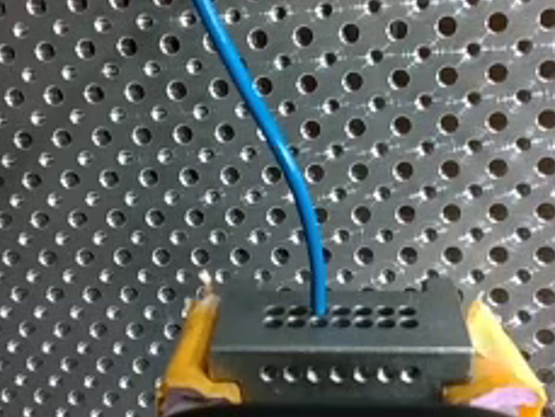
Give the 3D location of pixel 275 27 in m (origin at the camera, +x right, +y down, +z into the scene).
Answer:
(-0.001, -0.077, 0.313)

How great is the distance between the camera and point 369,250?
13.25 inches

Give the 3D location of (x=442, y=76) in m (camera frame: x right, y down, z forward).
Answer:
(0.069, -0.056, 0.304)

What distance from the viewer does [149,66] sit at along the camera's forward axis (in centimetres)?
33.4

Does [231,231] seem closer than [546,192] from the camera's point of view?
No

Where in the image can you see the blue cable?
(282, 141)

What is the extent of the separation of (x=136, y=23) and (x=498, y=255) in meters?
0.190

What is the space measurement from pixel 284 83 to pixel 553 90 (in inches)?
4.44

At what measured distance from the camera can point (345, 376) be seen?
11.9 centimetres

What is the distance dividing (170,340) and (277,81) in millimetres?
144

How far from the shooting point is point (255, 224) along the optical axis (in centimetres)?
34.2

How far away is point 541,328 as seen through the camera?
12.69 inches

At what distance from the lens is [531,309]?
321 mm

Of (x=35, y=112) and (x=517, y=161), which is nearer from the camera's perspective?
(x=517, y=161)

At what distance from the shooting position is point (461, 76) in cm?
30.0

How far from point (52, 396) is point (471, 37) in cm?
28.4

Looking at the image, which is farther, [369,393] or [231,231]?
[231,231]

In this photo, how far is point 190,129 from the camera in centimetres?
34.3
